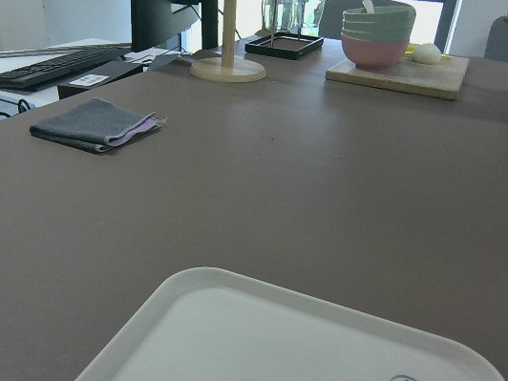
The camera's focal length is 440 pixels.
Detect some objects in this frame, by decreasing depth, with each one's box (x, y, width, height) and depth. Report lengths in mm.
black box: [57, 60, 86, 39]; 966 mm
white egg: [412, 43, 29, 22]; 933 mm
pink bowl: [341, 35, 68, 34]; 844 mm
wooden cutting board: [326, 56, 143, 44]; 835 mm
green bowl: [342, 28, 70, 14]; 818 mm
green bowl: [343, 19, 71, 13]; 809 mm
green bowl: [343, 6, 72, 16]; 799 mm
gray cloth: [30, 97, 131, 56]; 561 mm

